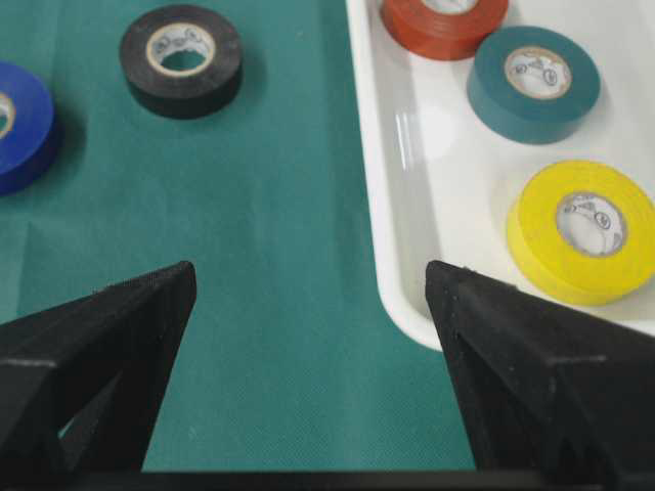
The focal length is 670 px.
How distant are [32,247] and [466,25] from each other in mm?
263

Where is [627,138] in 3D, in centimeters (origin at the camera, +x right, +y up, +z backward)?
(17.3, 6.6, -37.7)

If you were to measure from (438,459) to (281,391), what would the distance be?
0.246 feet

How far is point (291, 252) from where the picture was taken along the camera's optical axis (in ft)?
1.08

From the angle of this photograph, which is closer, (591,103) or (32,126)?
(32,126)

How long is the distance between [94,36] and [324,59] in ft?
0.43

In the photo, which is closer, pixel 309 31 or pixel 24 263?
pixel 24 263

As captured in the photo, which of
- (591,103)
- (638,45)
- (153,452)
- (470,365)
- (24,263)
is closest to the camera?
(470,365)

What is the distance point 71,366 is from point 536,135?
319mm

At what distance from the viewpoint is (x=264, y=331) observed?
0.31 metres

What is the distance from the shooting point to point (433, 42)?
14.95 inches

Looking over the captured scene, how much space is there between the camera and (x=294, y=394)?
299 mm

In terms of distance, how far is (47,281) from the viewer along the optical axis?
1.020ft

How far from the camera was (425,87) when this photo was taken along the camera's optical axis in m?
0.38

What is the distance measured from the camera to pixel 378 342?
0.31 metres

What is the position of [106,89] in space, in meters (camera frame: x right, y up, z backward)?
(-0.118, 0.091, -0.363)

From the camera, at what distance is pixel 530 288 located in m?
0.33

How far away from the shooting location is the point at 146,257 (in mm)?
321

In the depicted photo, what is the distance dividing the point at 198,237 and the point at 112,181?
0.06 metres

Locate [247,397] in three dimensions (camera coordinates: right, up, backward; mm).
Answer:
(-34, -63, -297)

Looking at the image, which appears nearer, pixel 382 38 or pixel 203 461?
pixel 203 461

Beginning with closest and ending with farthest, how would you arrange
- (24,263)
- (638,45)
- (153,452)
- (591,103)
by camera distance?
1. (153,452)
2. (24,263)
3. (591,103)
4. (638,45)

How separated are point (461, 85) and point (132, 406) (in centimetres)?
31.1
